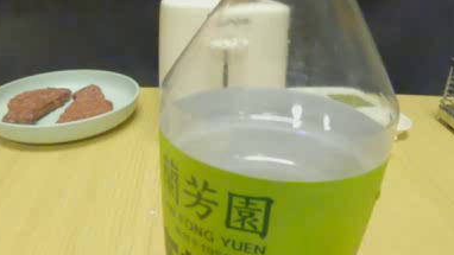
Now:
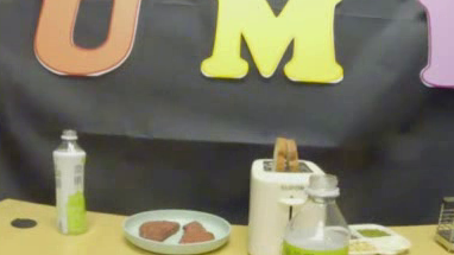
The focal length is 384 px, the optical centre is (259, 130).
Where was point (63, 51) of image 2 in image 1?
out of view
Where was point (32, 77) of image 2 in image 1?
out of view
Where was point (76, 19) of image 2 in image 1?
out of view
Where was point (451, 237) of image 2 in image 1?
out of view
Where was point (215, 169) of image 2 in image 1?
[128, 17]
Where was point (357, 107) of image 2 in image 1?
out of view
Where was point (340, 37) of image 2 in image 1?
out of view
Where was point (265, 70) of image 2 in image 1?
out of view
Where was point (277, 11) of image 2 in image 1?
out of view
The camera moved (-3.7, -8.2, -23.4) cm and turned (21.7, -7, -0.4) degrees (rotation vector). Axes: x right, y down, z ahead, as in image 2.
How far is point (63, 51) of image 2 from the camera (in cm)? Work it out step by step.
Same point in image 1: out of view, so can't triangulate
Estimated depth ≈ 81.4 cm
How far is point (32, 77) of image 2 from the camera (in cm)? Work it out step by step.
Same point in image 1: out of view, so can't triangulate
Estimated depth ≈ 79.5 cm
